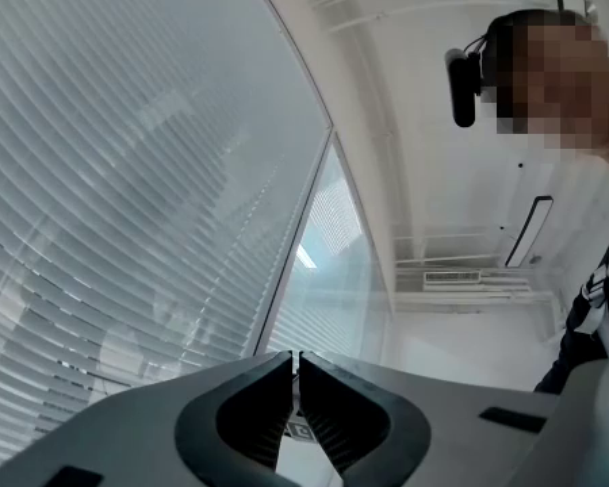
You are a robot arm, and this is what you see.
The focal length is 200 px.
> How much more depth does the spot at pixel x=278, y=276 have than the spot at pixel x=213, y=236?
14.0 cm
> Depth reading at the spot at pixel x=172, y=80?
26.6 cm
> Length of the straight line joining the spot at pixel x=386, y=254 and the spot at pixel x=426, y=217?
75.5 cm
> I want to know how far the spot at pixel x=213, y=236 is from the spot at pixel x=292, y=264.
23.6 cm
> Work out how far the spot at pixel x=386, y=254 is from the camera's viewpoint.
215.1 cm
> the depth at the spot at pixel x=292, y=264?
52.9 cm
